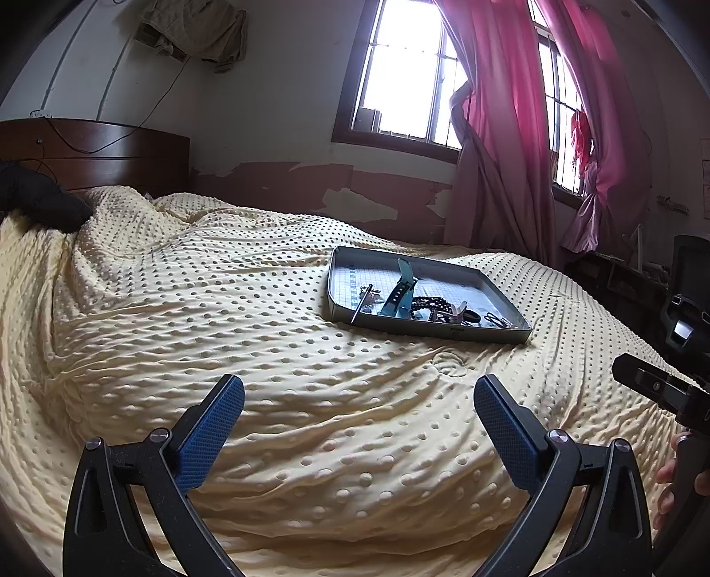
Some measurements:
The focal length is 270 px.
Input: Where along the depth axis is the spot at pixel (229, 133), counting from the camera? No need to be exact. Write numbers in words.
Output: One thousand two hundred eighteen millimetres.
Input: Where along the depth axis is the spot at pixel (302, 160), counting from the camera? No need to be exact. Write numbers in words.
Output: One thousand two hundred sixty millimetres.
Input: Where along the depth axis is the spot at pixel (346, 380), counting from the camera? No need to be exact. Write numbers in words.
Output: Two hundred fifty-six millimetres.
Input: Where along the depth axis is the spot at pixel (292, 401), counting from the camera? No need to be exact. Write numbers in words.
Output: Two hundred twelve millimetres.
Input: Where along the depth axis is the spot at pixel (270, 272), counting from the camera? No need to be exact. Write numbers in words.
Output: Four hundred fifty-six millimetres.
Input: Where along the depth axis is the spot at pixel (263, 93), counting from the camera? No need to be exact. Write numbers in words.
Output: One thousand one hundred thirty-three millimetres.
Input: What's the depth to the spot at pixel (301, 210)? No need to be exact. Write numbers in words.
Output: One thousand three hundred forty-eight millimetres.
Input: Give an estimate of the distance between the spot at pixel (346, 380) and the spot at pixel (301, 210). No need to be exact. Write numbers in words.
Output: One thousand two hundred fifty-one millimetres.
